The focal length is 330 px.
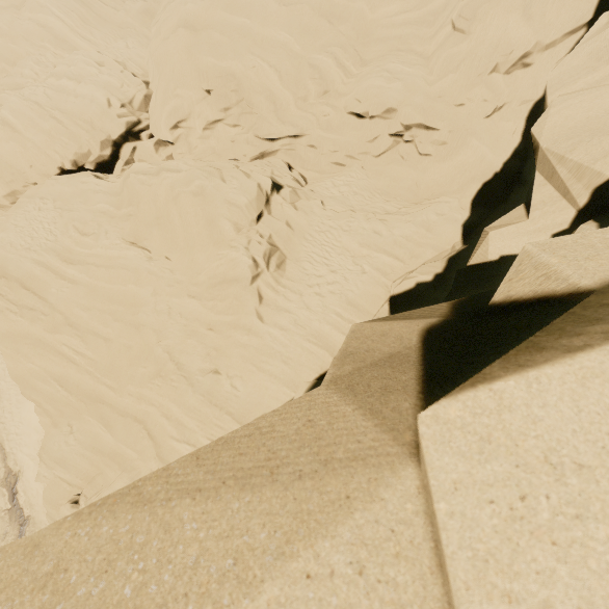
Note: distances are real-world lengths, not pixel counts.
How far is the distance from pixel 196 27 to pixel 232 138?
4.92 m

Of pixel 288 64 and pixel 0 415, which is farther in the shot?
pixel 0 415

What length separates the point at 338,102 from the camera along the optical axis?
16.1 m

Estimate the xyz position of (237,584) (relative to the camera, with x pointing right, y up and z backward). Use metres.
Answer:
(-0.10, -0.40, -0.47)

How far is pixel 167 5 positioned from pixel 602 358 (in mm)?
24775

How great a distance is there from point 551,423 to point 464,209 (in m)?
16.6

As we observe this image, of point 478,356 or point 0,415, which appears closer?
point 478,356

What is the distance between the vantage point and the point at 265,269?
40.3 ft

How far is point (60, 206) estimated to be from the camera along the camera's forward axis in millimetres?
17801

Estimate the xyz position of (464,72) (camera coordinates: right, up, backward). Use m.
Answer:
(6.43, 9.33, -13.30)

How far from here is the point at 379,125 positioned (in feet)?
50.8

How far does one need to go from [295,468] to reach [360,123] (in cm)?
1791

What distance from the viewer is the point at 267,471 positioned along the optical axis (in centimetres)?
67

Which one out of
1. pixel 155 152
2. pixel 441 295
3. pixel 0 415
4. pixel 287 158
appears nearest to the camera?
pixel 441 295

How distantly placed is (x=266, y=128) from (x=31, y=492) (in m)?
24.6

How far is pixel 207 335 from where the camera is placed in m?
12.9

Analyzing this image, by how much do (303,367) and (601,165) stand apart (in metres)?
9.45

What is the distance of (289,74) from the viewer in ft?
52.4

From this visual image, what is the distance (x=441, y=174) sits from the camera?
15.5 metres

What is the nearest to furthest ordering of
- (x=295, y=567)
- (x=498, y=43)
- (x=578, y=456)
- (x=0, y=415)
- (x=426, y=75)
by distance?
(x=578, y=456)
(x=295, y=567)
(x=498, y=43)
(x=426, y=75)
(x=0, y=415)

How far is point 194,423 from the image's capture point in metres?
11.5

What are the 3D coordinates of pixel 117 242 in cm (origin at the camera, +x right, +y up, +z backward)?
(-878, 291, -1597)
